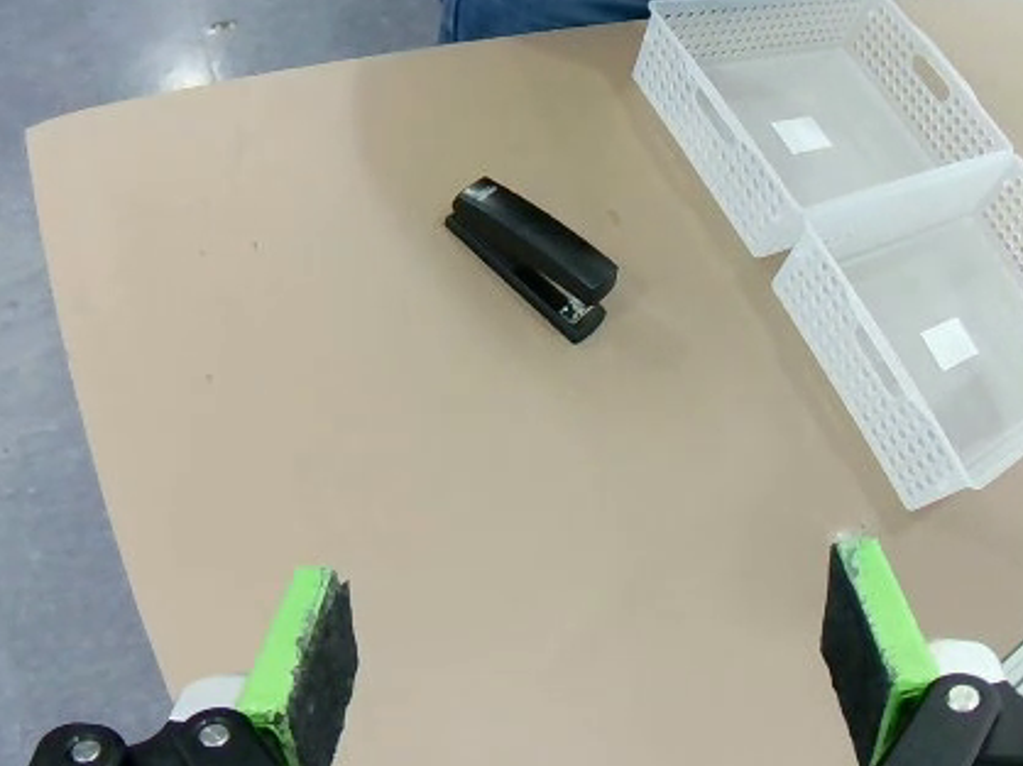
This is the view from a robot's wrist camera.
Ignoring horizontal offset, is the white basket seen at [803, 99] down or up from the black stapler in the frame?
(A) up
(B) down
Answer: (A) up
Is the measured width of the black stapler above 9cm?
(A) Yes
(B) No
Answer: (B) No
Going by the image alone, is the black stapler on the right or the left of the white basket seen at [803, 99]?
(A) right
(B) left
Answer: (B) left
